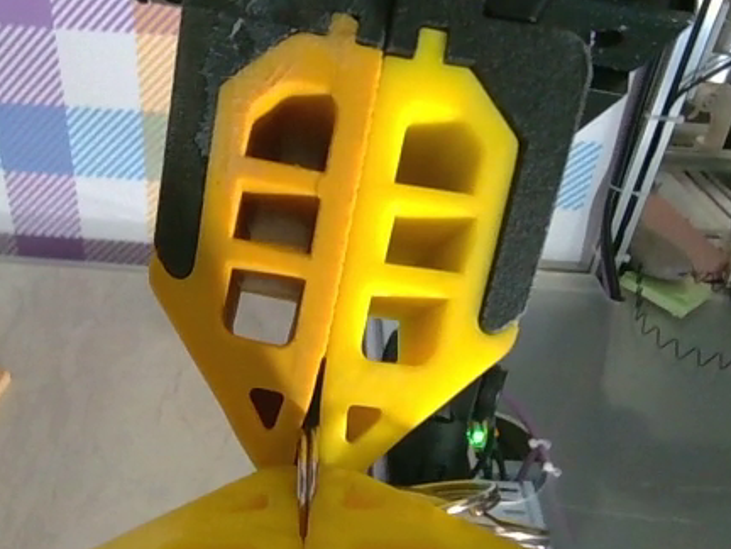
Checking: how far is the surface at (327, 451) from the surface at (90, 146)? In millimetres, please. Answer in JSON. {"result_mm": 753}
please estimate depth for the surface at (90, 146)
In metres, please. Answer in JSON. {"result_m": 0.752}
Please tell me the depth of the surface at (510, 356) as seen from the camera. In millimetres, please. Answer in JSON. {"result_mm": 706}
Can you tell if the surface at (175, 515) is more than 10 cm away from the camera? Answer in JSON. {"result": false}
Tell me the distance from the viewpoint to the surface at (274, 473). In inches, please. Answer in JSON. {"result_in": 3.4}
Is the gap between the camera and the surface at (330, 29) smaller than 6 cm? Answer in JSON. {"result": false}
